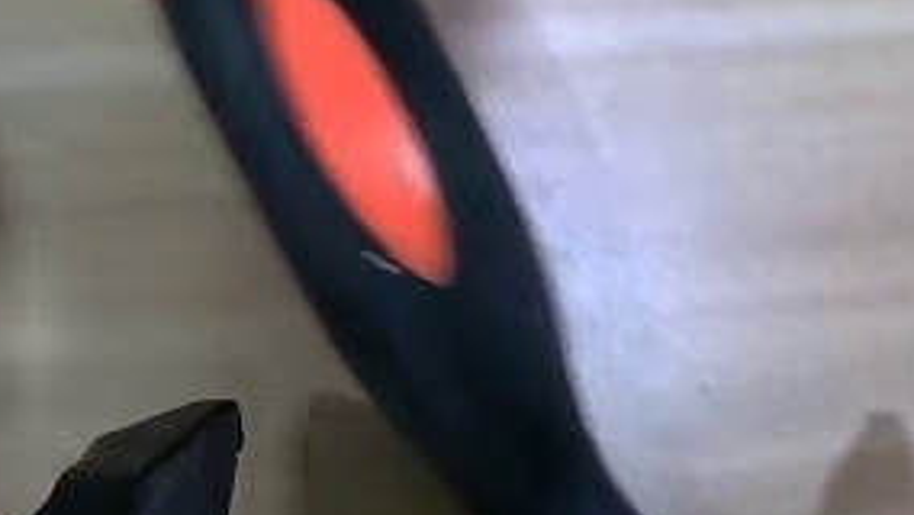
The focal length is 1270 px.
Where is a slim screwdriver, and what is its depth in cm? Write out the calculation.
Location: (416, 300)
Edge pixels: (373, 401), (554, 309)
Size in the image = √((554 − 373)² + (401 − 309)²) = 203 px
Actual size ≈ 1.9 cm
Distance = focal length × actual size ÷ size in the image = 1270 × 1.9 ÷ 203 = 11.9 cm
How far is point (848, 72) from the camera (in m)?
0.14
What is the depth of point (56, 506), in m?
0.10
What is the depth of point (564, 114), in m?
0.13
